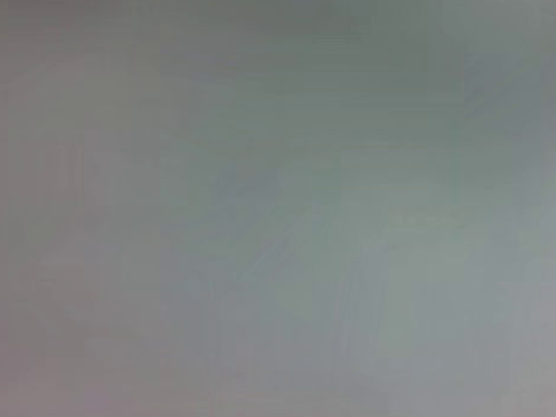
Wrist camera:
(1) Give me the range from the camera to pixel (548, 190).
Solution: I'd estimate 23.9 cm.
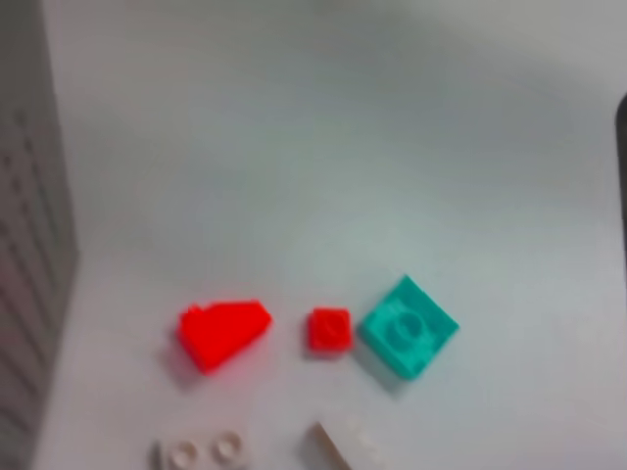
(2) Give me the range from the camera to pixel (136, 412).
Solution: I'd estimate 22.3 cm.
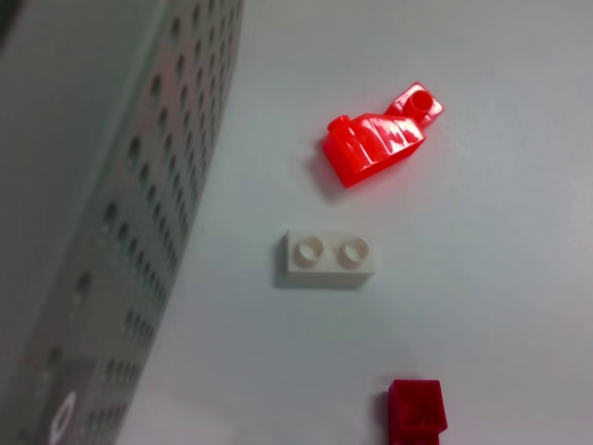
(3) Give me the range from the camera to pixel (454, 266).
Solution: I'd estimate 21.2 cm.
